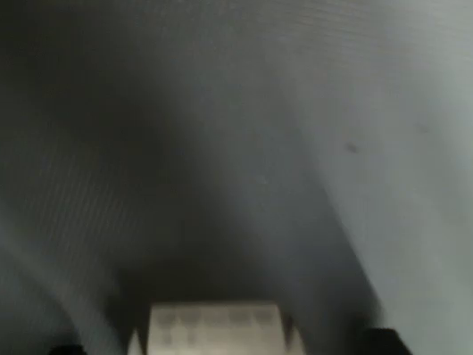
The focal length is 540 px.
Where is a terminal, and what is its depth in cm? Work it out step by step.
Location: (215, 344)
Edges: (130, 342), (302, 342)
Size in pixels = 302 - 130 = 172 px
Actual size ≈ 3.1 cm
Distance = focal length * actual size / size in pixels = 540 * 3.1 / 172 = 9.7 cm
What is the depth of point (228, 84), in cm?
8.0
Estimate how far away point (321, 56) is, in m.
0.08
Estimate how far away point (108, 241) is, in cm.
9.4
